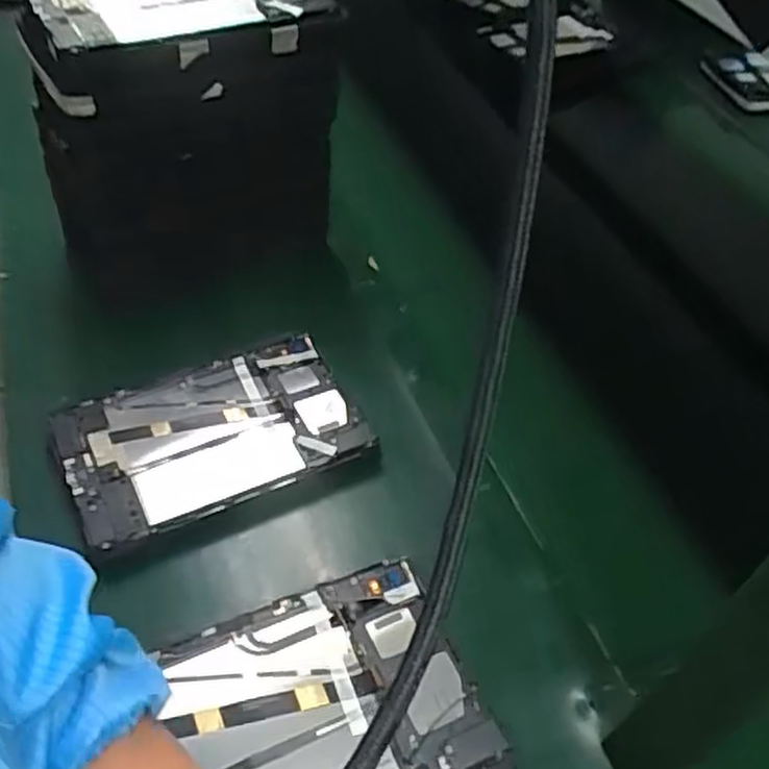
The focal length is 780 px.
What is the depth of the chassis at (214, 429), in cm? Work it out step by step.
Endpoints: (67, 487), (342, 390)
Real size ≈ 24.1 cm
Size in the image = √((342 - 67)² + (487 - 390)²) = 292 px
Distance = focal length × real size / size in the image = 780 × 24.1 / 292 = 64.4 cm
